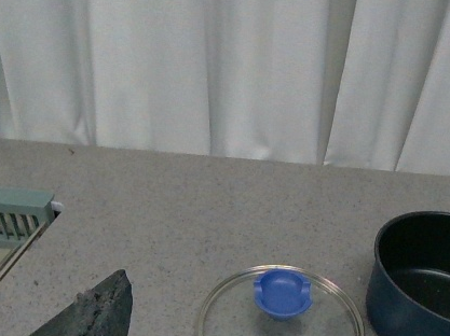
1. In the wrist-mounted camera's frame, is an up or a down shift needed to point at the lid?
down
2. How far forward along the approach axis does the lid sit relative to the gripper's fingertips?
234mm
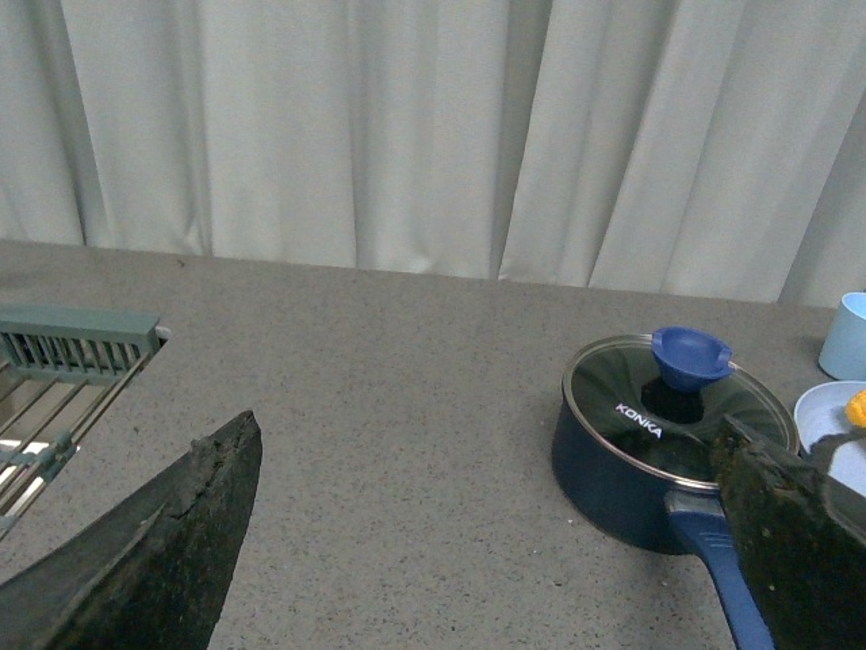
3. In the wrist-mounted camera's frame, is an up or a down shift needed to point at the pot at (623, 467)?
down
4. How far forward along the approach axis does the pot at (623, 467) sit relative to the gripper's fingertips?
192mm
